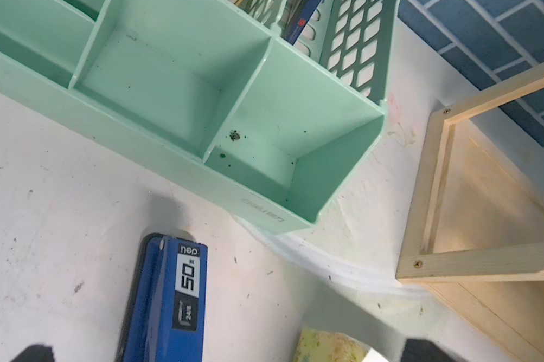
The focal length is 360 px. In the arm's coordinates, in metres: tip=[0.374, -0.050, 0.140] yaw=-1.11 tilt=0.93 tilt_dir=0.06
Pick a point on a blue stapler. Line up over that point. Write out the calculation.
Blue stapler: at (164, 332)
Spot straight below the gripper: (119, 318)
Offset right in the image ≈ 0.013 m
Offset up in the image ≈ -0.004 m
Image right, in the arm's axes = (cos(yaw), sin(yaw)) = (cos(-1.11), sin(-1.11)) = (0.445, -0.896)
Image up, in the arm's axes = (-sin(yaw), cos(yaw)) = (0.896, 0.445)
Move = offset right · image right + offset up · image up = 0.013 · (0.445, -0.896) + (-0.004) · (0.896, 0.445) = (0.002, -0.013) m
New position = tip + move = (0.374, -0.050) + (0.002, -0.013) = (0.376, -0.063) m
Distance to move = √(0.002² + (-0.013)²) = 0.013 m
Lined up to begin with (within 0.02 m)? 0.013 < 0.02, so yes
